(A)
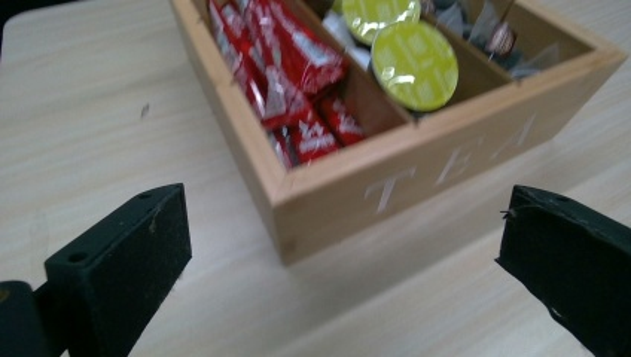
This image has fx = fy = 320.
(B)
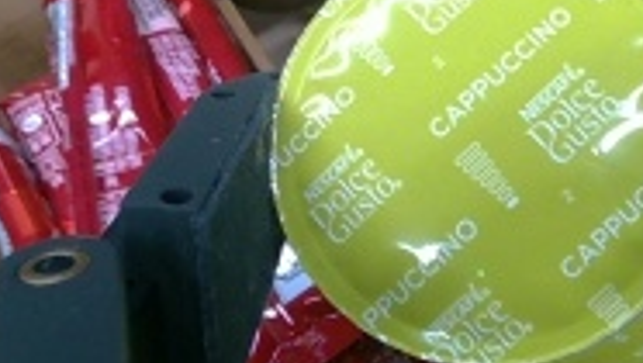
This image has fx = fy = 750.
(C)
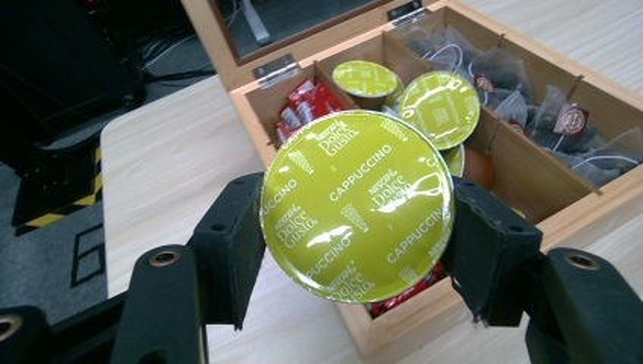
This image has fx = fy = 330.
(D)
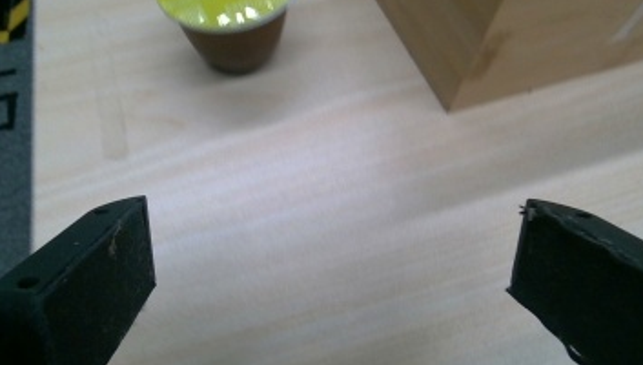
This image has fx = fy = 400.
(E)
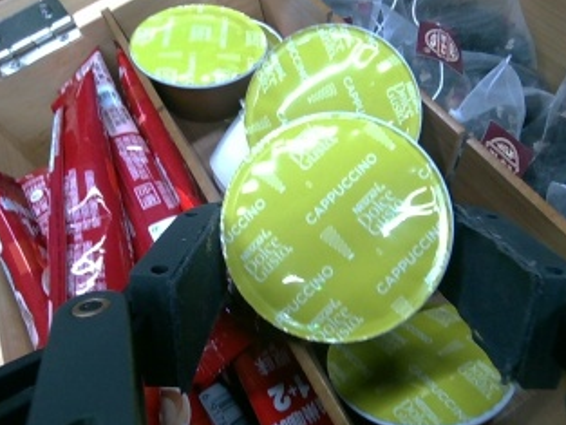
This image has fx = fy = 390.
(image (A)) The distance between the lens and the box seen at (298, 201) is 5.5 inches.
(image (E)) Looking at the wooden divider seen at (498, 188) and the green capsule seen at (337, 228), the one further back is the wooden divider.
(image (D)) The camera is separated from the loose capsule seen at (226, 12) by 5.4 inches.
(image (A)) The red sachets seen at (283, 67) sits 6.9 inches from the camera.
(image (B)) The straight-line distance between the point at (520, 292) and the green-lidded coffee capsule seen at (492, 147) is 0.6 inches.
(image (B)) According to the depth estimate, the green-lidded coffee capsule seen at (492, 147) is 3.1 inches from the camera.
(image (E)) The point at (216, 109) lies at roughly 6.1 inches from the camera.
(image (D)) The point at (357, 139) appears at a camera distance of 6.1 inches.
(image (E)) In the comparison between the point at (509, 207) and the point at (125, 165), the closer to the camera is the point at (509, 207).
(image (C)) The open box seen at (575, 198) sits 7.2 inches from the camera.
